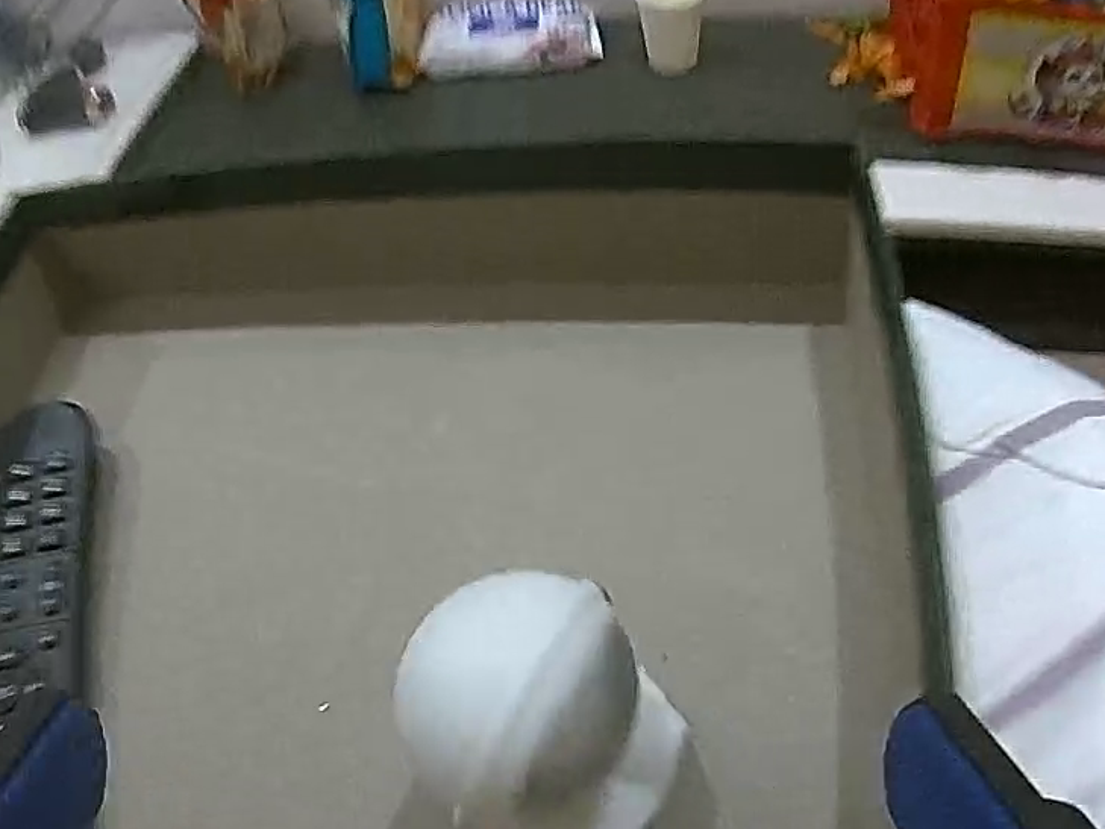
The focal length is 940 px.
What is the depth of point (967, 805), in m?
0.085
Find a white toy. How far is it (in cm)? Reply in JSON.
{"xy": [535, 728], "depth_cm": 15.0}
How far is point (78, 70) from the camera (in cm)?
101.6
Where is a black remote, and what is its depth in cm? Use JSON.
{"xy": [38, 469], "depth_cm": 26.4}
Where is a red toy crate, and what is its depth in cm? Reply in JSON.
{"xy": [1033, 71], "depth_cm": 72.1}
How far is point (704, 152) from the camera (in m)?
0.251
